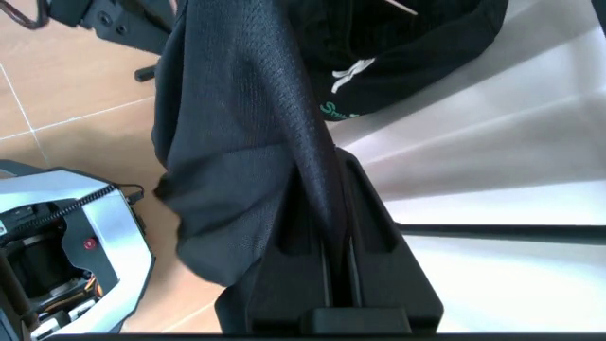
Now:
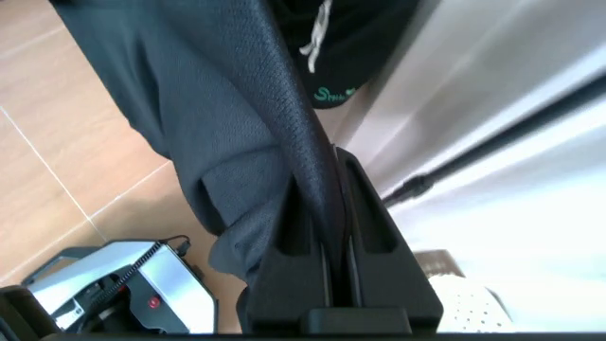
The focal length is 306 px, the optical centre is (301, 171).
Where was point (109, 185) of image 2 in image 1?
[67, 102]
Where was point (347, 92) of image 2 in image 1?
[351, 115]
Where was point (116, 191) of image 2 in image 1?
[74, 112]
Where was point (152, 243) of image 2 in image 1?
[105, 185]
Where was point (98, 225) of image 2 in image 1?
[42, 142]
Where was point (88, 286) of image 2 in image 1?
[19, 208]
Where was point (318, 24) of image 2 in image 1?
[362, 61]
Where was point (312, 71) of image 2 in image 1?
[334, 91]
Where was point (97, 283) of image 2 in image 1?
[30, 207]
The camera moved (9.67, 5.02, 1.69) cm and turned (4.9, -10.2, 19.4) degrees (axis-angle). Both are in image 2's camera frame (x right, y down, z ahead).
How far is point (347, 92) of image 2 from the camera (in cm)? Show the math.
Same point in image 1: (351, 115)
Lens distortion: small
With the camera's turn undone = (351, 115) rotated by (-4.9, 10.2, -19.4) degrees = (389, 117)
Shift in x = 389 - 347 = 42 px
Pixels from centre = 389 - 301 = 88 px
Depth = (focal length * move right - pixels from centre * move ahead) / shift = (306 * 9.67 - 88 * 1.69) / 42 = (2959.02 - 148.72) / 42 = 2810.3 / 42 = 66.9 cm
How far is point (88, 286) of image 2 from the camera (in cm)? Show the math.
Same point in image 1: (19, 208)
Lens distortion: small
With the camera's turn undone = (19, 208) rotated by (-4.9, 10.2, -19.4) degrees = (128, 302)
Shift in x = 128 - 88 = 40 px
Pixels from centre = 128 - 301 = -173 px
Depth = (focal length * move right - pixels from centre * move ahead) / shift = (306 * 9.67 - (-173) * 1.69) / 40 = (2959.02 - (-292.37)) / 40 = 3251.39 / 40 = 81.3 cm
